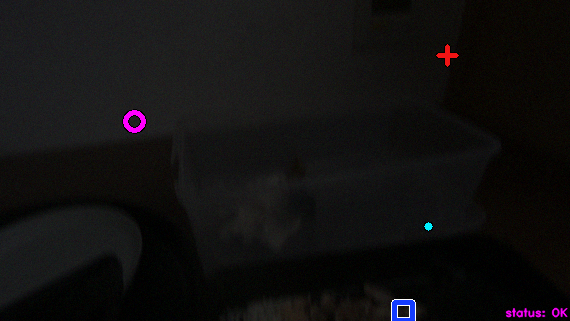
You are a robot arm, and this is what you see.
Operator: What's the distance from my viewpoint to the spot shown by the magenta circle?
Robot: Approx. 58.4 cm
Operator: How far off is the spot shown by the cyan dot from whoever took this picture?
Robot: Approx. 36.9 cm
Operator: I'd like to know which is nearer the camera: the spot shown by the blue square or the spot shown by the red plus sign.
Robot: The spot shown by the blue square
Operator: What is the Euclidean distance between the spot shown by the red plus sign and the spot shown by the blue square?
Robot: Approx. 60.9 cm
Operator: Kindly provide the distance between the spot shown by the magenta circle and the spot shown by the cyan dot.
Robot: Approx. 51.6 cm
